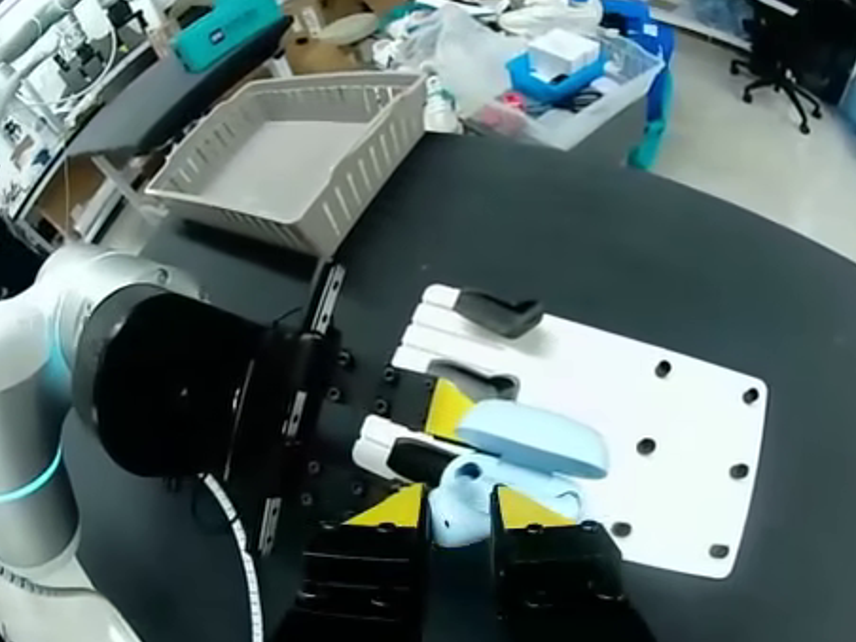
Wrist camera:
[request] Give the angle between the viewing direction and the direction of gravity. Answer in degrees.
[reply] 30
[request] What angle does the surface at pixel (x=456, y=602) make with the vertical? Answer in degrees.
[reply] 90
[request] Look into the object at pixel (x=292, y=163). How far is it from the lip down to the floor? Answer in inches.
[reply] 3.1
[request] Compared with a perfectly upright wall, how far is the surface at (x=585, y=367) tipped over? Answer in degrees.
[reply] 89
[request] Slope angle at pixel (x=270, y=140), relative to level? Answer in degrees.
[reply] 3
